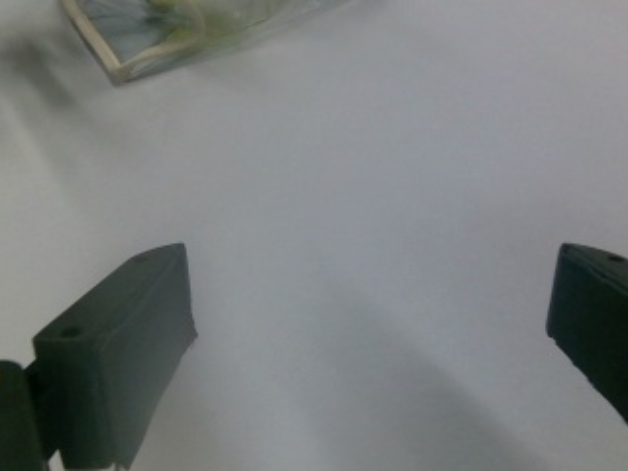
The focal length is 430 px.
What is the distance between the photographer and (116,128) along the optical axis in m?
0.26

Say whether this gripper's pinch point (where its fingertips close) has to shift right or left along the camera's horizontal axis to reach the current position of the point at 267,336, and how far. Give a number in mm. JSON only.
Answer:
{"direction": "left", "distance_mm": 31}

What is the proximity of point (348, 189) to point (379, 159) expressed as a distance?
25 millimetres

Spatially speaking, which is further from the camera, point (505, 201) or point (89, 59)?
point (89, 59)

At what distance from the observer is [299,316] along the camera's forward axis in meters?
0.17

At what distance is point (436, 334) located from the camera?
15.2cm

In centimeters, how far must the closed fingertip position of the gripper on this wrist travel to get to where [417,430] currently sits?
6.3

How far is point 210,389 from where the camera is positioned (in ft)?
0.50

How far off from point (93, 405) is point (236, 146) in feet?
0.62

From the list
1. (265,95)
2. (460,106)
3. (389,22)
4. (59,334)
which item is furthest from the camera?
(389,22)

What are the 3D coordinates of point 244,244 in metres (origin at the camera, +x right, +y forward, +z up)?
(-0.031, 0.192, -0.004)

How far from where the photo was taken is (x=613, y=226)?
171 mm

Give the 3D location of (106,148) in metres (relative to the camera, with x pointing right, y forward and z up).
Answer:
(-0.120, 0.252, 0.051)

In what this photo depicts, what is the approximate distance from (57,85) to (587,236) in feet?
1.11

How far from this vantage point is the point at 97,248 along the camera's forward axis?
0.20 m

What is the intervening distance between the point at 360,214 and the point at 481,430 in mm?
100

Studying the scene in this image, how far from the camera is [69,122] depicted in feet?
0.90

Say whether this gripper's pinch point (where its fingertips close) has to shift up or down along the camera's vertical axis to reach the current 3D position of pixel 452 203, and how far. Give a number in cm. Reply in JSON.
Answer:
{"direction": "up", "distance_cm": 2.1}

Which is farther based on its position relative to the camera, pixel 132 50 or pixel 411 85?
pixel 132 50

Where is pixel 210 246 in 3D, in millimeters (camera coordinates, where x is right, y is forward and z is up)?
(-46, 194, -5)

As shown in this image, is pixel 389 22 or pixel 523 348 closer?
pixel 523 348

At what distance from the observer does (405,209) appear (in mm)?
193

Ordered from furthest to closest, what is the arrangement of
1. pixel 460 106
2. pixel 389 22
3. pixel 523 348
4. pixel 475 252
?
1. pixel 389 22
2. pixel 460 106
3. pixel 475 252
4. pixel 523 348

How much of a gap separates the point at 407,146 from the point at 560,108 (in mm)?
86

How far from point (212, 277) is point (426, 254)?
3.56 inches

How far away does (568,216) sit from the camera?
17.8cm

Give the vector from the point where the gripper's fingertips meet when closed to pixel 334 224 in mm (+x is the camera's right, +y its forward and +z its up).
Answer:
(-4, 80, 11)
